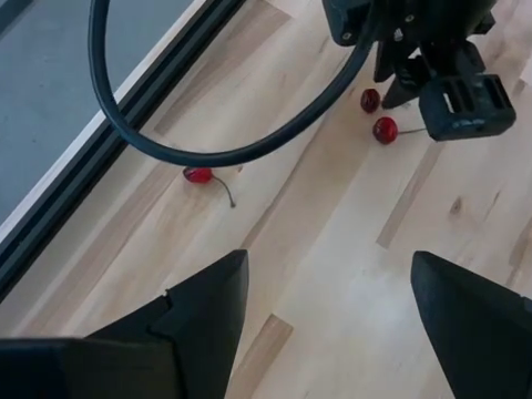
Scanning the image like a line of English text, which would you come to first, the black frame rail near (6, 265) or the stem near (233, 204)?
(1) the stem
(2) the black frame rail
(2) the black frame rail
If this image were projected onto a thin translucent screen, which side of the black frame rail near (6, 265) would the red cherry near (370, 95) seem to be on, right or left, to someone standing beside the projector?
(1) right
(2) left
(1) right
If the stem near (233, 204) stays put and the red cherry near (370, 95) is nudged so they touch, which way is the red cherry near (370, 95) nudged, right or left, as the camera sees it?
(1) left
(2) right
(1) left
